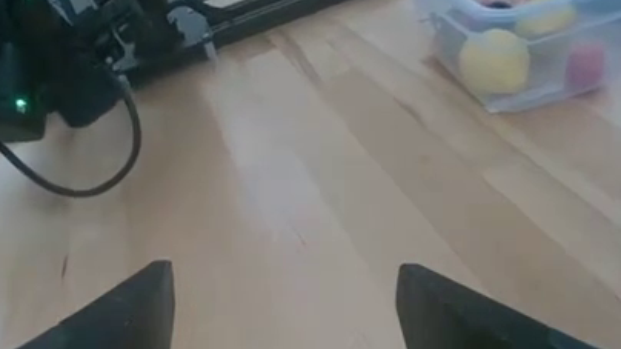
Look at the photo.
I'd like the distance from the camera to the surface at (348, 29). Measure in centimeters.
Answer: 54.6
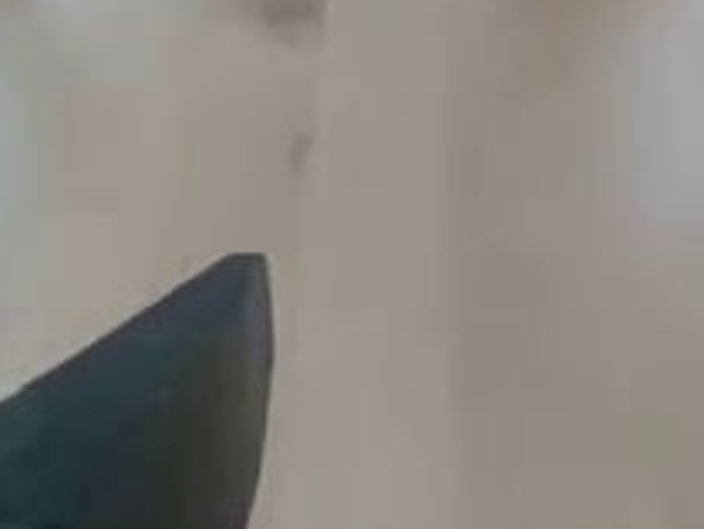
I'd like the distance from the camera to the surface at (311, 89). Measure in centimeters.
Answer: 39.8
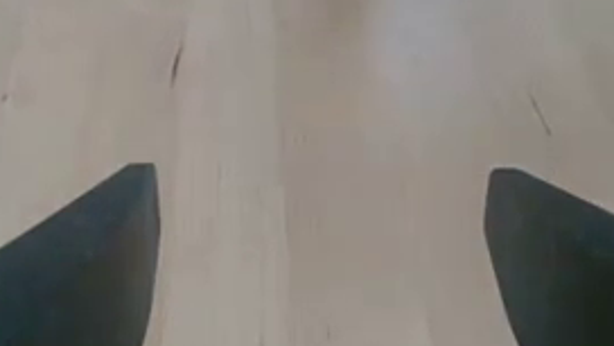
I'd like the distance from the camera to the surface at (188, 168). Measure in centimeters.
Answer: 31.6
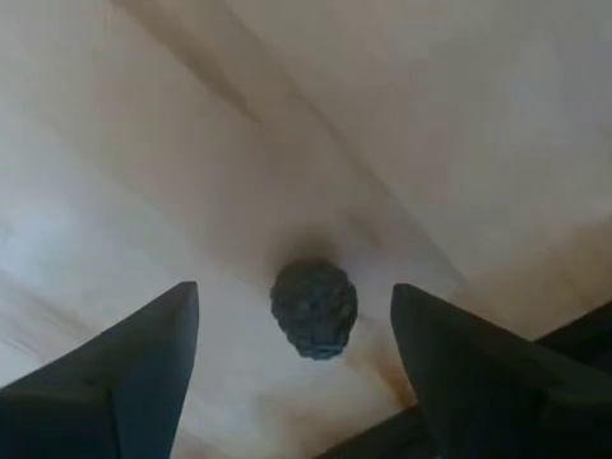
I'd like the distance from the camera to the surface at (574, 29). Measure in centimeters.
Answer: 8.3
